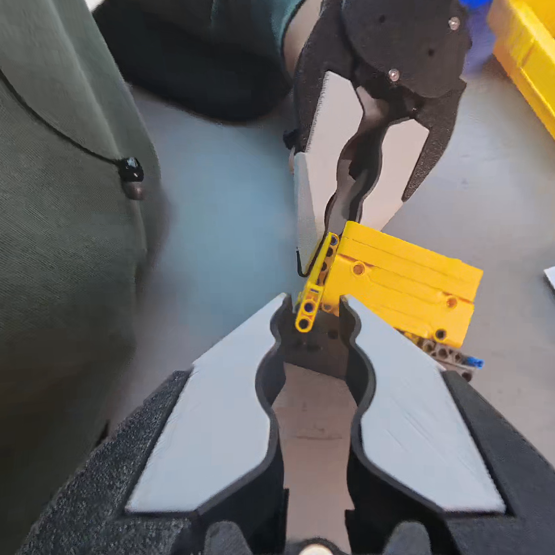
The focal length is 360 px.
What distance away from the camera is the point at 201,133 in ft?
1.08

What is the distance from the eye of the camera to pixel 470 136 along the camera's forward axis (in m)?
0.33

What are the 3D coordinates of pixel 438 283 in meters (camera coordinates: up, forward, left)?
(-0.004, 0.162, -0.077)

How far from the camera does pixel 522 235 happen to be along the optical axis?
10.92 inches

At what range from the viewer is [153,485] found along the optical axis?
6.4cm

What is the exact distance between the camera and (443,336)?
0.16m

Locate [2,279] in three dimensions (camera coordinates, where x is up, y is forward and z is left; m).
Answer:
(-0.003, 0.144, 0.097)

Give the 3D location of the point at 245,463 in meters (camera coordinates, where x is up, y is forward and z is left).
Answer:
(-0.037, 0.067, 0.006)

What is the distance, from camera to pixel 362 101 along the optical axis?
0.725 ft

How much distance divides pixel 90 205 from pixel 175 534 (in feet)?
0.57

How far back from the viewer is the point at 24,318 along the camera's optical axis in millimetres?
151

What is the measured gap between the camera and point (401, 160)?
0.682 feet

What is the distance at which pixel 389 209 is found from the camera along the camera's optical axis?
209 mm
